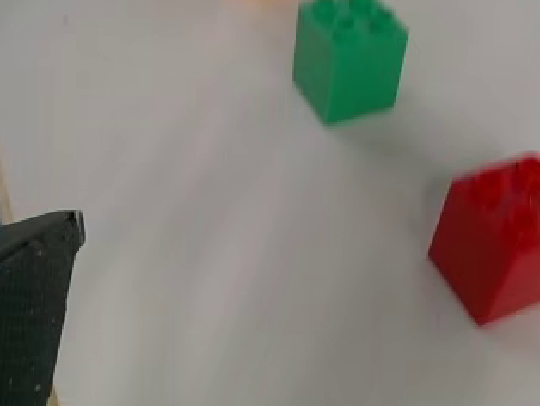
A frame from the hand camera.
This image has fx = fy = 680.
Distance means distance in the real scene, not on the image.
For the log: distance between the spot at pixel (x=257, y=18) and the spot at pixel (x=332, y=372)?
17.5 cm.
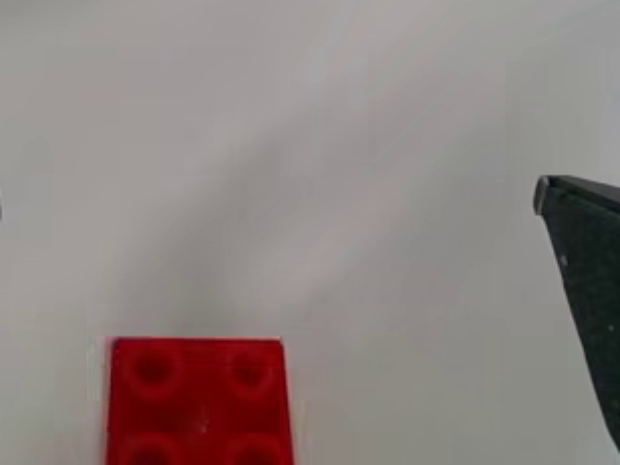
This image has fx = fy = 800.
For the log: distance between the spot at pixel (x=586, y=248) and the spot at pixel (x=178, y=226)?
11.9 cm.
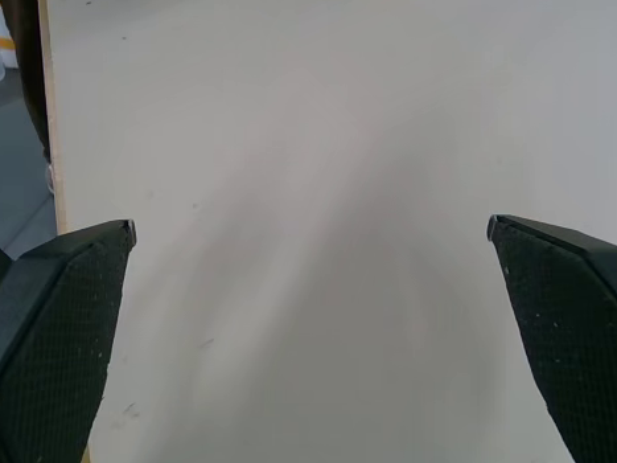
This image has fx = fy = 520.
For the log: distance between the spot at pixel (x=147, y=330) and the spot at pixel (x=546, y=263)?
12.6 cm.
